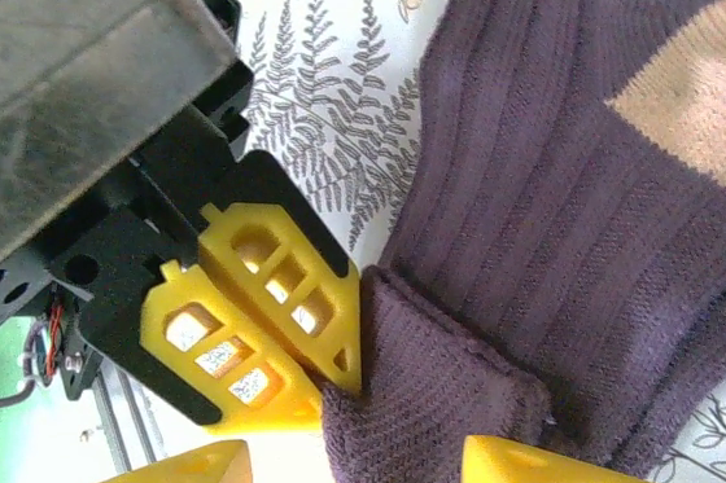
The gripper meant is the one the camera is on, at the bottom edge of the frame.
TCP delta to the ribbed purple fabric at (587, 253):
Right 56 millimetres, up 24 millimetres, forward 42 millimetres
